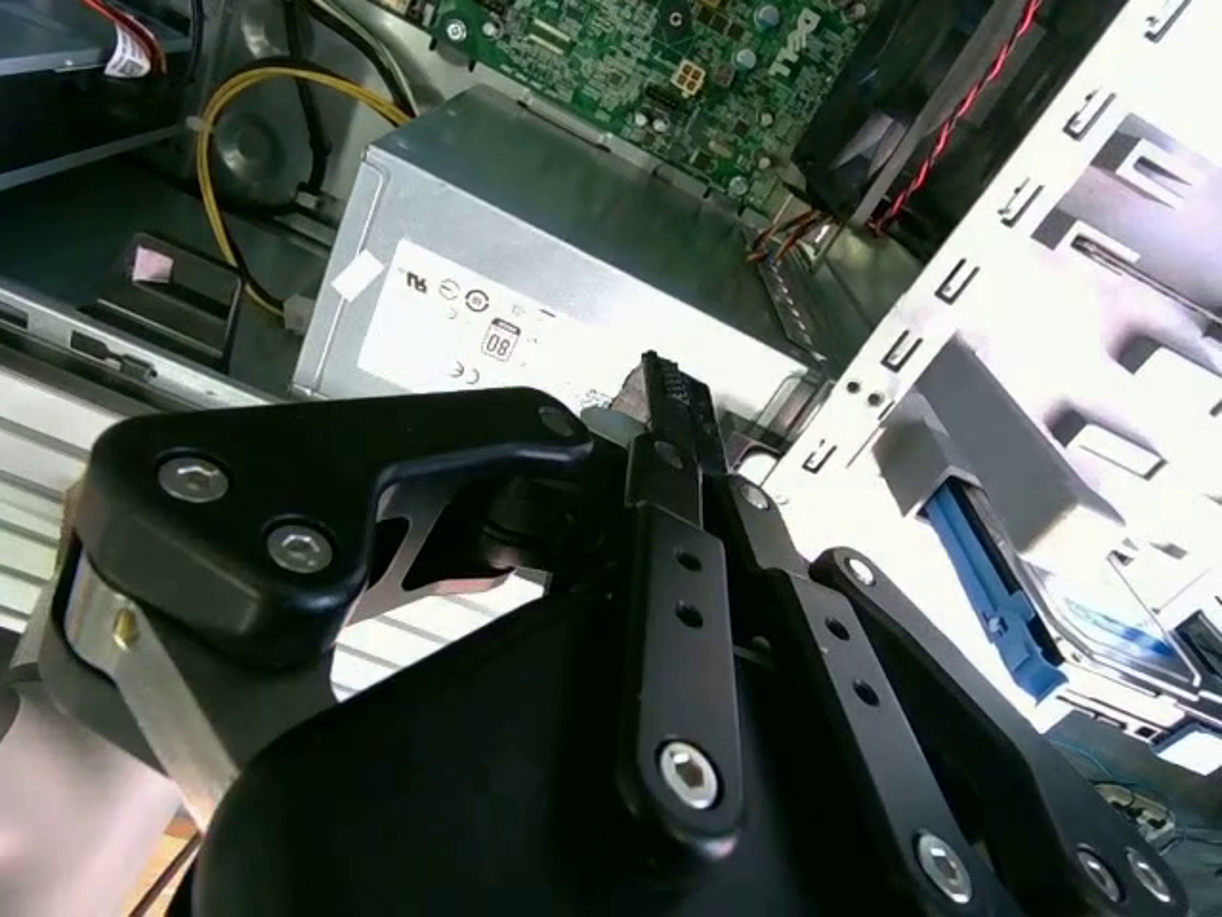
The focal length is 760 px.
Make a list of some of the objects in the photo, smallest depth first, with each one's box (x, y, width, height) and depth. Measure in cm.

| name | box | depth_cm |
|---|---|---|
| silver power supply | [294, 88, 523, 330] | 20.2 |
| yellow cable | [195, 65, 216, 252] | 27.7 |
| green circuit board | [378, 0, 498, 214] | 30.6 |

